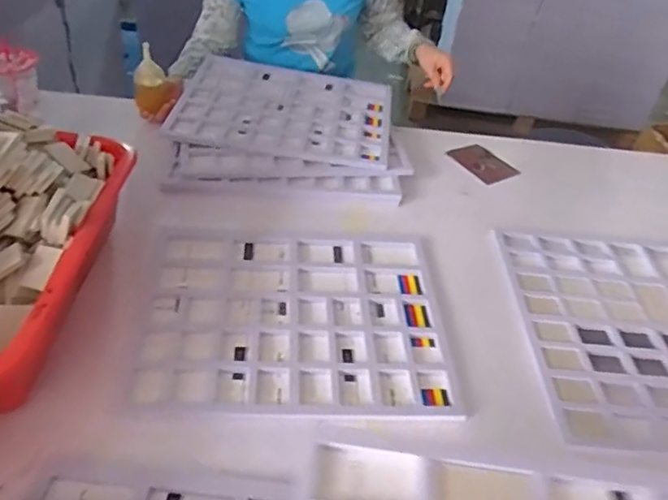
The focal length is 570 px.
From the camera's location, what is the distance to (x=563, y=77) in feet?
8.082

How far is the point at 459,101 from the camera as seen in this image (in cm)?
261.7

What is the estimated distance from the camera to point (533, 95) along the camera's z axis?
2.533 meters

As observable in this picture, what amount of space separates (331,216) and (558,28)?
186.2 centimetres

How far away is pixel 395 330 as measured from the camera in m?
0.801

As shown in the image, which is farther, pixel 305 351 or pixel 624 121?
pixel 624 121

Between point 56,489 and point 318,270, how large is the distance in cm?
45.0

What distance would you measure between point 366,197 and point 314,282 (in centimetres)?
22.9

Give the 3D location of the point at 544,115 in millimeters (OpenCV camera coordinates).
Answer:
(952, -610, 2578)

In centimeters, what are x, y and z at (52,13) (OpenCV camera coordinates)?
(-74.2, -62.4, 149.9)

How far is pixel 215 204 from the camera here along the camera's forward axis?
3.176ft

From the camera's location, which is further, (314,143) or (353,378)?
(314,143)

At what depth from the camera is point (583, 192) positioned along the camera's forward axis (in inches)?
45.16

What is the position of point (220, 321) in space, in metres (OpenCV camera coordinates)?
(-0.158, 0.100, 0.792)

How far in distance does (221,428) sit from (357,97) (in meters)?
0.789

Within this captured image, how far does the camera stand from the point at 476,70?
8.254 feet

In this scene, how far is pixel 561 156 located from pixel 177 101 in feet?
2.627

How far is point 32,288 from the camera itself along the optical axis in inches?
27.20

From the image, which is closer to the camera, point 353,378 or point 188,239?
point 353,378

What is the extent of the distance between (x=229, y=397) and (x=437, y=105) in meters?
2.201

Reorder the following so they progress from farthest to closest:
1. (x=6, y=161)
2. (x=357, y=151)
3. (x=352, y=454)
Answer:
(x=357, y=151) → (x=6, y=161) → (x=352, y=454)

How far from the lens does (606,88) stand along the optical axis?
2464mm

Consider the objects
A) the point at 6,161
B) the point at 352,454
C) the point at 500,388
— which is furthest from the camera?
the point at 500,388
